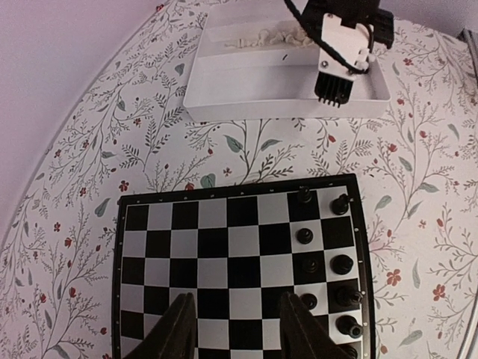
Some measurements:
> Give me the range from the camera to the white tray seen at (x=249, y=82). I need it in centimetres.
34.7
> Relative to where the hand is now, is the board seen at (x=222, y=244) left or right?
left
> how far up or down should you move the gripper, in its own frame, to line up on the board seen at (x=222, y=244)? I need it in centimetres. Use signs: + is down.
8.5
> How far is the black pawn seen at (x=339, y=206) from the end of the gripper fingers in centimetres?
17.8
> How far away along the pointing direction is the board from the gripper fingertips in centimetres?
13.6
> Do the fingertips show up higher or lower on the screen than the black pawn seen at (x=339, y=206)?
lower
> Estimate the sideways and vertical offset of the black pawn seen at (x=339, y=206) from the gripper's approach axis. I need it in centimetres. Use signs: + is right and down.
[10.1, 4.2]
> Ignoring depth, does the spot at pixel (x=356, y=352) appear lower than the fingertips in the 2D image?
yes
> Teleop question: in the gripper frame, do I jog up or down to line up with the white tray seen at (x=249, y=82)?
up
